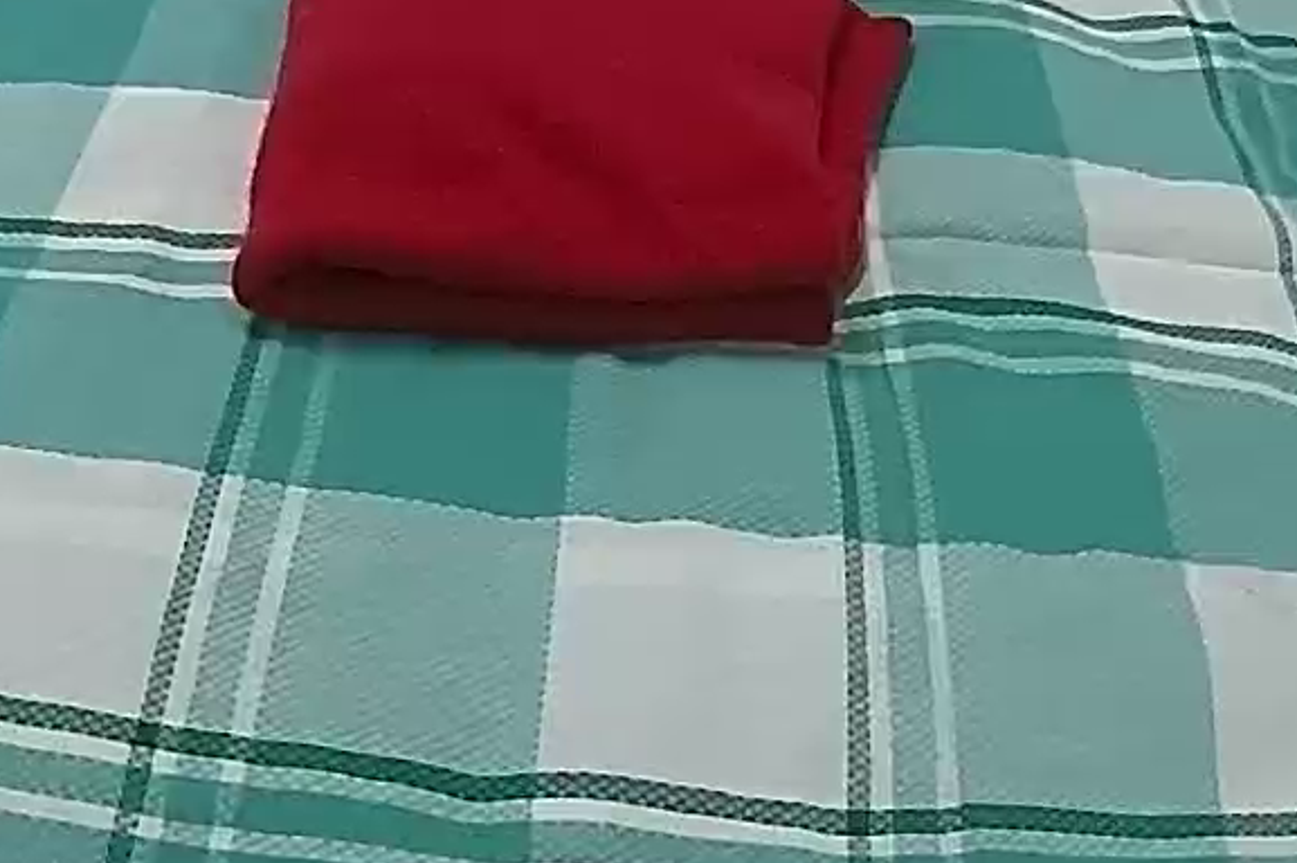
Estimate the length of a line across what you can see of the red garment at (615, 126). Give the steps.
Real span ≈ 18.9 cm
Opposite edges: (279, 63), (865, 173)
Span in pixels = sqrt((865 - 279)^2 + (173 - 63)^2) = 596 px
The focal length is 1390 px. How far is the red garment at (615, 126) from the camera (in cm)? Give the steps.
Distance from the camera = focal length * real span / span in pixels = 1390 * 18.9 / 596 = 44.1 cm
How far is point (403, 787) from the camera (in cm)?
31.0
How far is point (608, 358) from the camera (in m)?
0.387
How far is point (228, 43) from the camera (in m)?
0.471
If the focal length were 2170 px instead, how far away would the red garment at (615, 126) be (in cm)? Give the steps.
Distance from the camera = focal length * real span / span in pixels = 2170 * 18.9 / 596 = 68.8 cm
